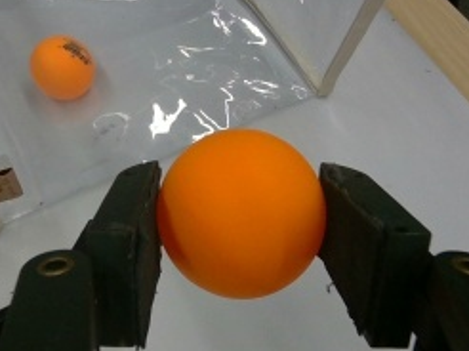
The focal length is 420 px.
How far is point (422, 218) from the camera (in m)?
0.276
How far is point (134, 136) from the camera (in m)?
0.276
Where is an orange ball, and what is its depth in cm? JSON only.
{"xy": [241, 210], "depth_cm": 7.8}
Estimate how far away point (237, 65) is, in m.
0.313
